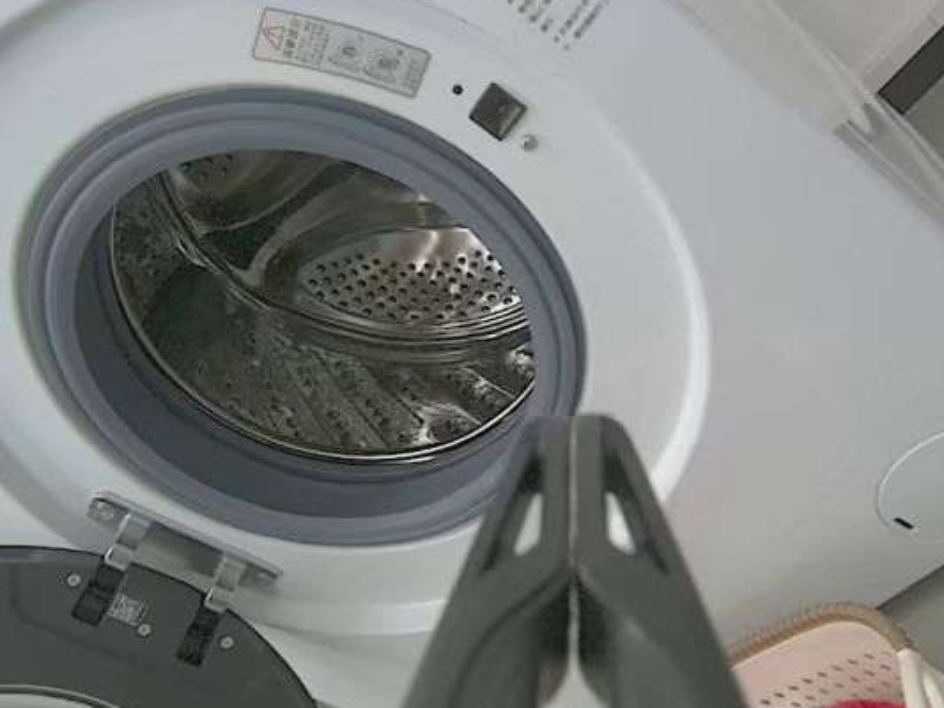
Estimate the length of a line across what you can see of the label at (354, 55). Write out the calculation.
True size ≈ 8.0 cm
Endpoints: (259, 30), (423, 73)
Apparent size = sqrt((423 - 259)^2 + (73 - 30)^2) = 170 px
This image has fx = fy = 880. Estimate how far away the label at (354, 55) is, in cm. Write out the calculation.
Distance from the camera = focal length * true size / apparent size = 880 * 8.0 / 170 = 41.4 cm
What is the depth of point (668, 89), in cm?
41.7
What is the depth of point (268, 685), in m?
0.635
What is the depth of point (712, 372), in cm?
52.4
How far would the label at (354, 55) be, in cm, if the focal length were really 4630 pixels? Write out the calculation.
Distance from the camera = focal length * true size / apparent size = 4630 * 8.0 / 170 = 217.9 cm
